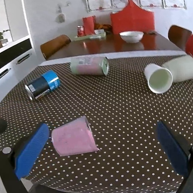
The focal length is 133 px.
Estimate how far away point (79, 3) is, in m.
1.28
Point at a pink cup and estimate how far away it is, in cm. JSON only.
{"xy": [75, 139], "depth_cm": 20.6}
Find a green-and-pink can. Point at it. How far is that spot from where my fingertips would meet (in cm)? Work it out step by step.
Where the fingertips would meet: pixel (103, 120), depth ≈ 12.9 cm
Green-and-pink can: pixel (90, 66), depth ≈ 47.4 cm
Ahead = object depth - fingertip depth = 47.4 - 12.9 = 34.5 cm
Right of the fingertips ≈ -4.5 cm
Down from the fingertips ≈ -10.3 cm
Total distance = sqrt(ahead^2 + right^2 + down^2) = sqrt(34.5^2 + (-4.5)^2 + (-10.3)^2) = 36.3 cm
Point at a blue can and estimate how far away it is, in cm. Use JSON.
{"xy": [43, 85], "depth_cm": 40.2}
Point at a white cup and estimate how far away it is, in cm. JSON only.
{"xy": [160, 80], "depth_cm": 36.0}
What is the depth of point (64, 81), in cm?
50.5
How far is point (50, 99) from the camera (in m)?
0.41
